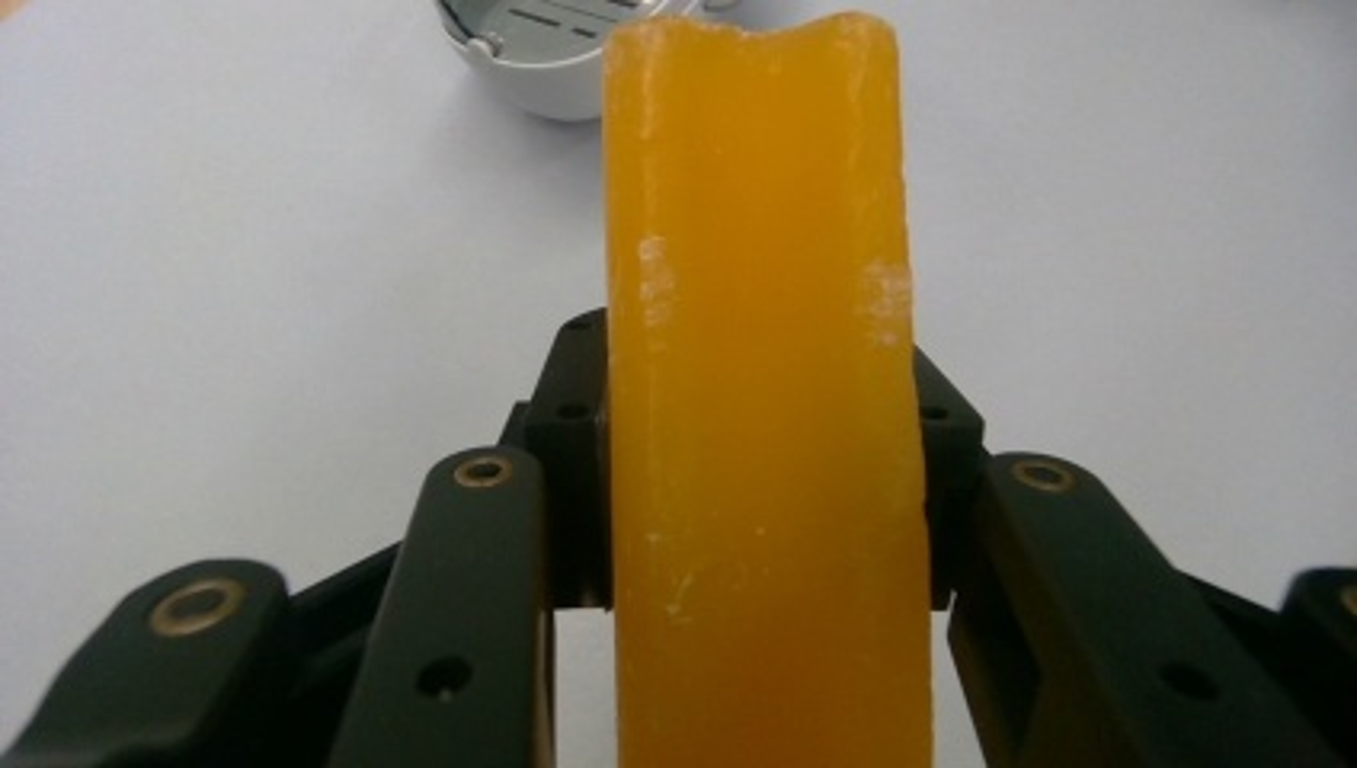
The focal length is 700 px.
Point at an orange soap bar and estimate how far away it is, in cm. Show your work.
Position in the image: (769, 532)
Edges: (609, 398), (913, 389)
Size in pixels = sqrt((913 - 609)^2 + (398 - 389)^2) = 304 px
Actual size: about 3.4 cm
Distance = focal length * actual size / size in pixels = 700 * 3.4 / 304 = 7.8 cm
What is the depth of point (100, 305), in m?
0.243
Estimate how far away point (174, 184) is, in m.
0.259
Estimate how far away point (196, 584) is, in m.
0.061
